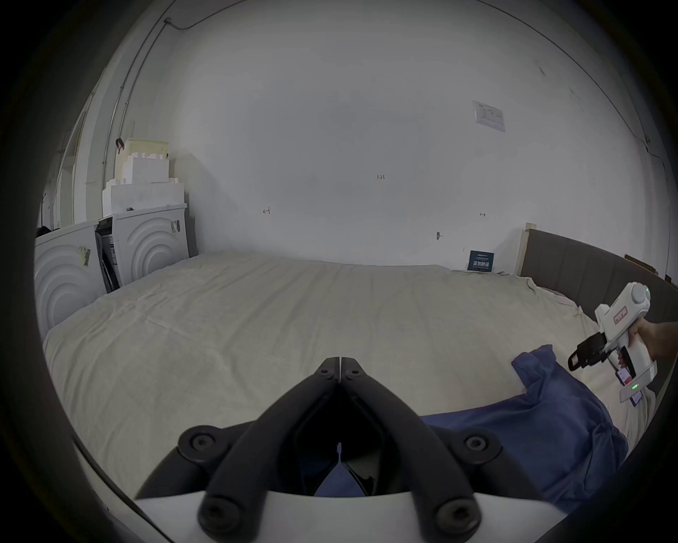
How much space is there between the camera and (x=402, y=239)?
40.59 inches

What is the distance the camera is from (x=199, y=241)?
3.971 feet

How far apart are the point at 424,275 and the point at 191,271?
3.529 ft

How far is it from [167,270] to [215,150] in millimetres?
829

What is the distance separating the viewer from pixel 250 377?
29.8 centimetres

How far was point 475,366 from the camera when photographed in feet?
1.064

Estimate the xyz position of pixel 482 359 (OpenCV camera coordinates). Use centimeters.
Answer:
(31.2, 19.1, 33.9)

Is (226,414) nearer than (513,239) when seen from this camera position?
Yes

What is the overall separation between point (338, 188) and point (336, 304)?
0.679 m

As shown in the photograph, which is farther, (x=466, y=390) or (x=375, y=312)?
(x=375, y=312)

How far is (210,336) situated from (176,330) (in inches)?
4.30

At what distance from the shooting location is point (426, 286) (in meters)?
0.735

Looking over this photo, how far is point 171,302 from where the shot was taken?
491mm

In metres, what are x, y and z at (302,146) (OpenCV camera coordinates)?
(-0.204, -0.683, 0.944)

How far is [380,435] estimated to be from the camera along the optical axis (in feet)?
0.179

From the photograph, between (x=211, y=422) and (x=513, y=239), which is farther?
(x=513, y=239)

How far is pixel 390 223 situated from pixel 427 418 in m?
0.927

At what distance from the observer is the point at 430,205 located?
95.4 cm

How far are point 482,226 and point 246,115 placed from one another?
1.559 meters

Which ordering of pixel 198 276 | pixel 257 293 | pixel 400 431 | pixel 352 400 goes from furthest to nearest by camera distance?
pixel 198 276 → pixel 257 293 → pixel 352 400 → pixel 400 431

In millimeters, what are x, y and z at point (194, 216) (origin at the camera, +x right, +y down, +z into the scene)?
(-1043, -399, 1156)

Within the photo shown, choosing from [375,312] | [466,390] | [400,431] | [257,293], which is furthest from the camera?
[257,293]

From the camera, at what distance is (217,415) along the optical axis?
0.699 feet
